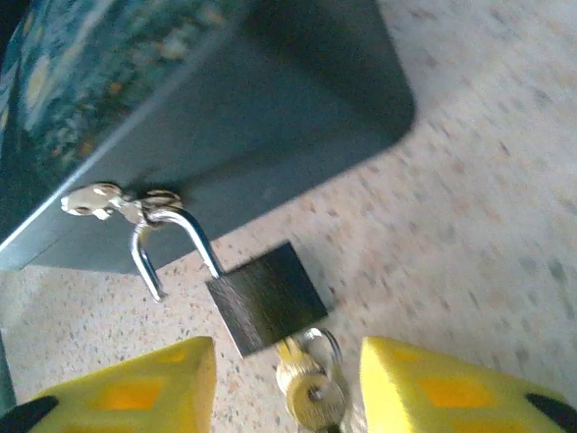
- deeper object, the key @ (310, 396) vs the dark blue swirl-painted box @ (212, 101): The key
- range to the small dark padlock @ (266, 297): 0.121 m
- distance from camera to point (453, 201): 0.110 m
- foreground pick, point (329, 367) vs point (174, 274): Point (329, 367)
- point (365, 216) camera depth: 0.128 m
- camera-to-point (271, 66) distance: 0.081 m
